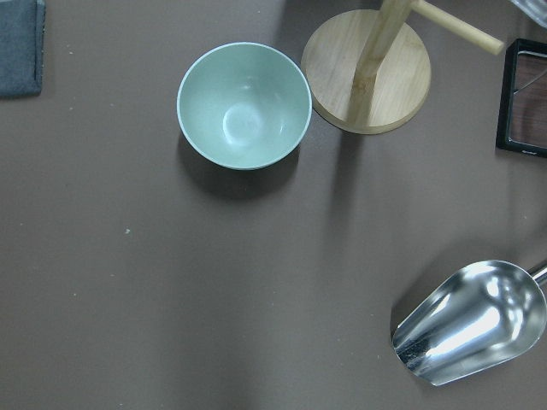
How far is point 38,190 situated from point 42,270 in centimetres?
8.7

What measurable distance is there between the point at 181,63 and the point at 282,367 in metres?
0.355

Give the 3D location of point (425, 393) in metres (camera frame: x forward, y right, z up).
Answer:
(0.403, 0.154, -0.194)

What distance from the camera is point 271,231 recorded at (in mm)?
428

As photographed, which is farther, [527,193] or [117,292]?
[527,193]

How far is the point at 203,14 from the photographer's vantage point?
0.470 metres

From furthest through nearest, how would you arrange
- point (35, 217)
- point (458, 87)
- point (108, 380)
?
point (458, 87), point (35, 217), point (108, 380)

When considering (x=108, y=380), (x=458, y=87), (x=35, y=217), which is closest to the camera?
(x=108, y=380)

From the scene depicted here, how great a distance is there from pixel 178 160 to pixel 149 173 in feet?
0.115

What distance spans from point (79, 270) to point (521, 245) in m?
0.478

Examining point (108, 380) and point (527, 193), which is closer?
point (108, 380)

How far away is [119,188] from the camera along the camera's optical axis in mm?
433

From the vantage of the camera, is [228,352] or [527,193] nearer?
[228,352]

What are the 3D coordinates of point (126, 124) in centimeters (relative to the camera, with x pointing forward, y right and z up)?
(44.5, -16.7, 9.0)

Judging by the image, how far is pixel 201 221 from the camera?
1.405 ft

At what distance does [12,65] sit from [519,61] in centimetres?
58.1

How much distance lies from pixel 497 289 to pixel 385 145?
189 millimetres

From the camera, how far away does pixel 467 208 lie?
1.432 feet

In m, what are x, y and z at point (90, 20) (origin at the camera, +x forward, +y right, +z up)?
(0.466, -0.218, 0.217)

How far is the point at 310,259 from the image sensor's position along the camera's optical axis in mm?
424

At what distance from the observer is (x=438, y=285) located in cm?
42.3

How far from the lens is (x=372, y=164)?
1.454 feet

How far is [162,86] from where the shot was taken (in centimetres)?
45.3
